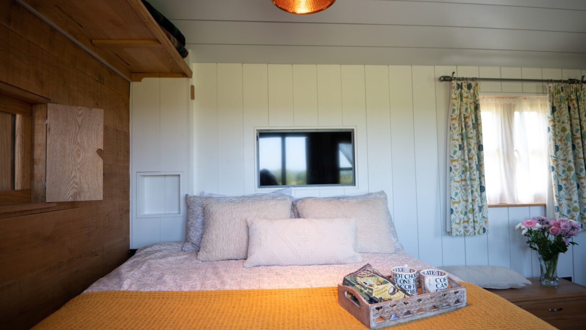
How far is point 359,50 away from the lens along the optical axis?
2.30m

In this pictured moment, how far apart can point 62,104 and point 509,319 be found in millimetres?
2024

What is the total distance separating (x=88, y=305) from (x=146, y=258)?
2.15 feet

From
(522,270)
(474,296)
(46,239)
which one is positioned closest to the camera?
(474,296)

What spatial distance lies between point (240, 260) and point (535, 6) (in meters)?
2.38

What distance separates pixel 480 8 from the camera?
194 centimetres

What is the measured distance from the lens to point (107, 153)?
1.90m

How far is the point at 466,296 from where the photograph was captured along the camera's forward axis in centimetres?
114

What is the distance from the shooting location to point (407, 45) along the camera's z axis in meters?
2.27

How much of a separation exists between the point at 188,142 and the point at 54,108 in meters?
0.88

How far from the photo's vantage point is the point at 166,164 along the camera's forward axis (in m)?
2.23

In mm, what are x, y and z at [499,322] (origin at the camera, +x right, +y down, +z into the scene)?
(633, 481, 958)

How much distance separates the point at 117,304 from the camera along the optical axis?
3.69ft

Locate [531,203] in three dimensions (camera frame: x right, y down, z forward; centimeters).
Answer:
(201, 32, 263)

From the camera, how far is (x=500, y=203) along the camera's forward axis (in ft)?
8.66

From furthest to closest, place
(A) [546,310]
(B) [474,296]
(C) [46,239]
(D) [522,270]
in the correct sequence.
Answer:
(D) [522,270]
(A) [546,310]
(C) [46,239]
(B) [474,296]

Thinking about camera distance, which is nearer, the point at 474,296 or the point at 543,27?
the point at 474,296

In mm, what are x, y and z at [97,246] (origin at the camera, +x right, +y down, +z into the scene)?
(-1129, 470, 1810)

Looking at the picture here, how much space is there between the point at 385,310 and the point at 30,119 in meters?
1.66

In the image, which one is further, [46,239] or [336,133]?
[336,133]

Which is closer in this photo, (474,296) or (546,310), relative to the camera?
(474,296)

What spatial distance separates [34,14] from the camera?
1.33 m

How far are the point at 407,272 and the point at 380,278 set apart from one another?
0.37ft
